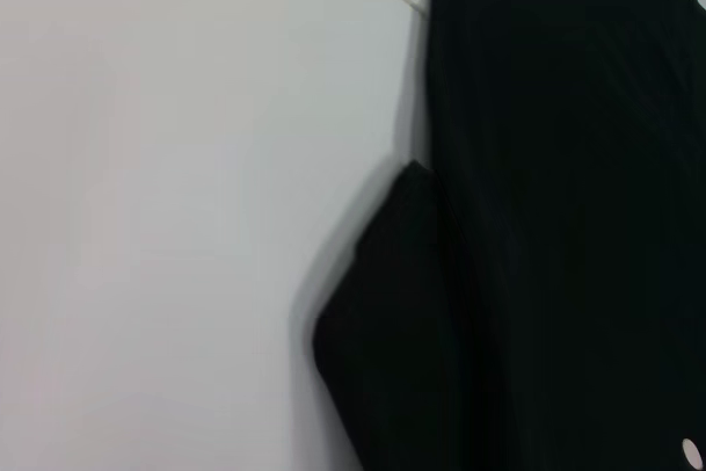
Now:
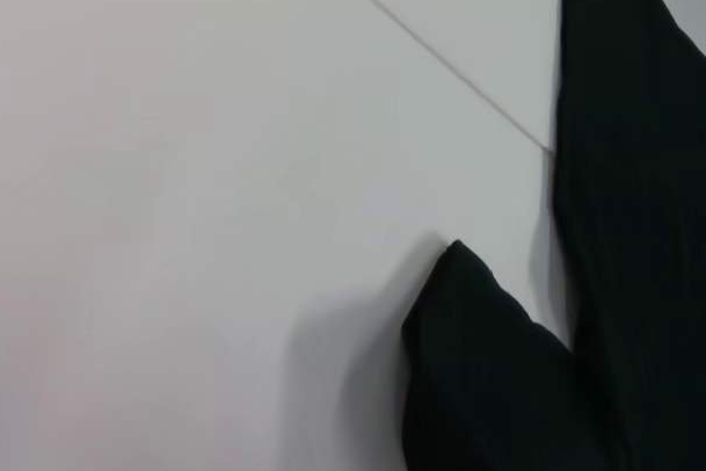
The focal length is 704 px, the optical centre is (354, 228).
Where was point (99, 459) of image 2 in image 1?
out of view
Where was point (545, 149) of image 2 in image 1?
[415, 6]
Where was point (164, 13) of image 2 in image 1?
out of view
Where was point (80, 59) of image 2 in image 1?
out of view
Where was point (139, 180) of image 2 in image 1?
out of view
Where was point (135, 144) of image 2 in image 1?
out of view
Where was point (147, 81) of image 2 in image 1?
out of view
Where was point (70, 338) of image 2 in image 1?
out of view
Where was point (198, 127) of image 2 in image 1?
out of view
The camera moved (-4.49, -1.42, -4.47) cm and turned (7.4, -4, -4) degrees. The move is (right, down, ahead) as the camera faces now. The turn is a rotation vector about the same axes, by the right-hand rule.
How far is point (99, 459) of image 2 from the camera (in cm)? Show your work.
Same point in image 1: out of view, so can't triangulate
Depth ~ 16.5 cm
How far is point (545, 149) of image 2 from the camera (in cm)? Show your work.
Same point in image 1: (415, 6)
Lens distortion: small
Without the rotation = (415, 6) rotated by (-7.4, 4, 4) degrees = (474, 107)
Disparity in x = 474 - 545 = -71 px
Pixels from centre = 474 - 354 = 120 px
Depth = (focal length * move right - pixels from centre * move ahead) / disparity = (704 * (-4.49) - 120 * (-4.47)) / (-71) = (-3160.96 - (-536.4)) / (-71) = -2624.56 / (-71) = 37.0 cm
